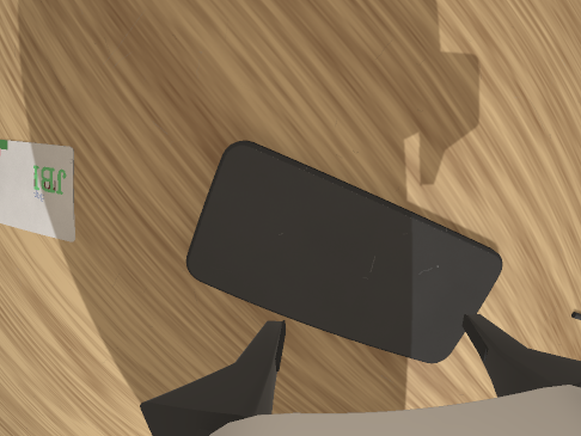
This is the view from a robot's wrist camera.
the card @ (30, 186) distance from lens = 17.3 centimetres
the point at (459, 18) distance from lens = 13.7 centimetres
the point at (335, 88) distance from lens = 15.1 centimetres
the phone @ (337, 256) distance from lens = 16.3 centimetres
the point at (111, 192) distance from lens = 17.1 centimetres
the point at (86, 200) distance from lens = 17.3 centimetres
